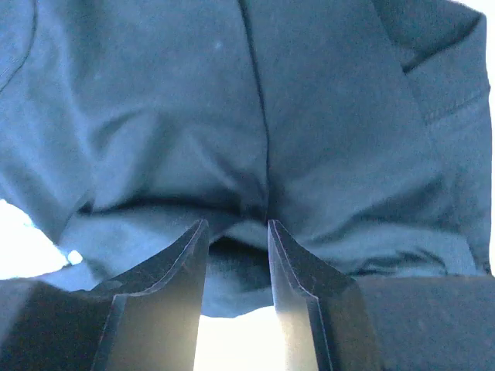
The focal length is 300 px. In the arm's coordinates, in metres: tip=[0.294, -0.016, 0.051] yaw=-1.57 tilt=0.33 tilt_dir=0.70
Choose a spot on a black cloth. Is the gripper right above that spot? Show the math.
Black cloth: at (329, 117)
Going straight down, the gripper lands at: (250, 192)
Gap right in the picture ~ 0.038 m
Gap up in the picture ~ 0.046 m
Picture right, in the arm's axes = (cos(yaw), sin(yaw)) = (cos(-1.57), sin(-1.57)) = (0.001, -1.000)
Picture up, in the arm's axes = (-sin(yaw), cos(yaw)) = (1.000, 0.001)
Move = gap right * picture right + gap up * picture up = 0.038 * (0.001, -1.000) + 0.046 * (1.000, 0.001) = (0.046, -0.038) m
Target = tip + move = (0.294, -0.016) + (0.046, -0.038) = (0.340, -0.054) m
Distance to move = sqrt(0.046**2 + (-0.038)**2) = 0.060 m
Lined up (within 0.02 m)? 0.060 >= 0.02, so no
